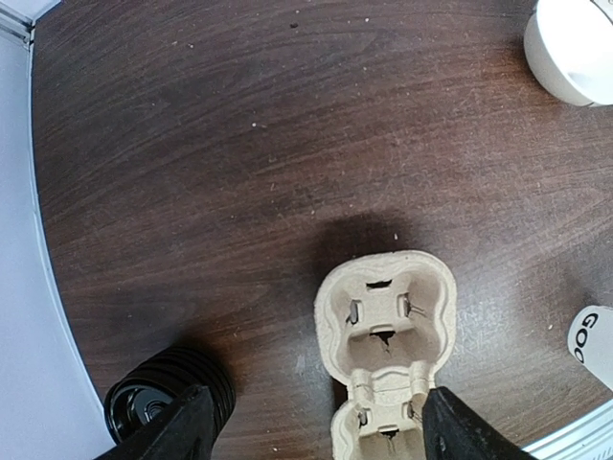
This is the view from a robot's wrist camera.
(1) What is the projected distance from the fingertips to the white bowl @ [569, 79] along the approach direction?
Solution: 6.2 in
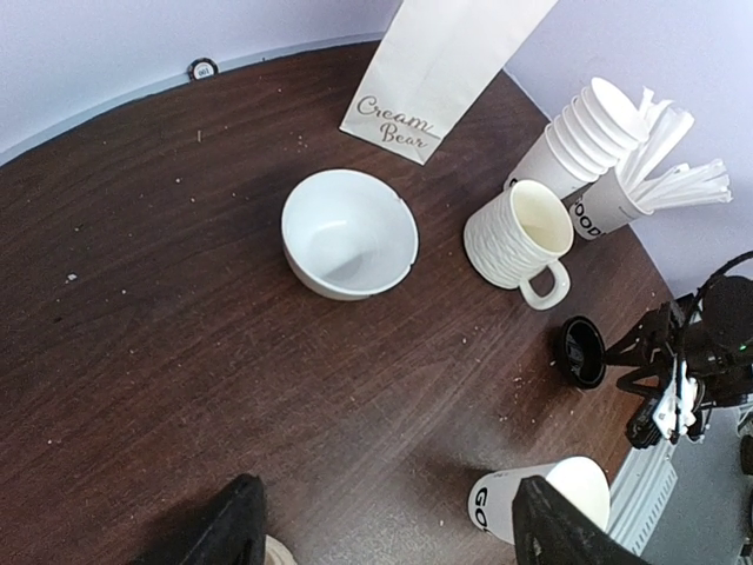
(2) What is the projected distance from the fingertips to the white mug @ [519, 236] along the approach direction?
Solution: 11.7 in
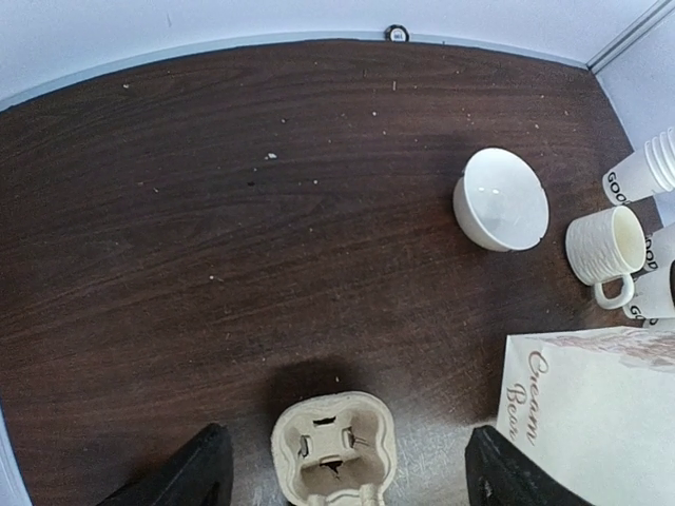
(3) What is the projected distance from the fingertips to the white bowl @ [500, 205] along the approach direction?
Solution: 13.0 in
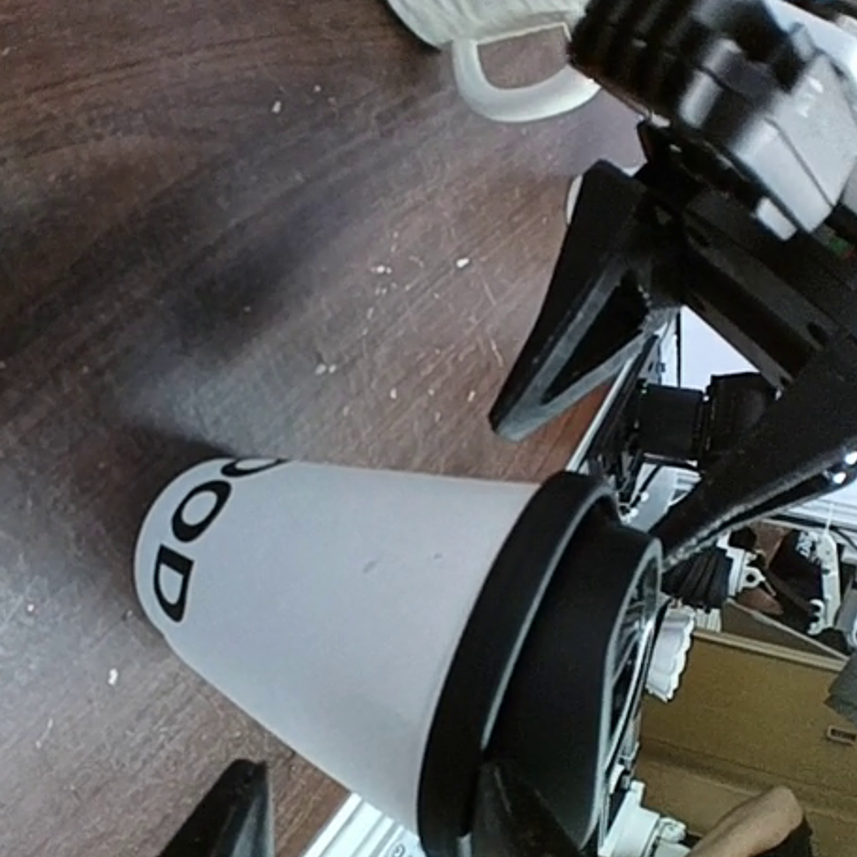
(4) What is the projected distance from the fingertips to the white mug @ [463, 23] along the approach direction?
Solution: 7.7 in
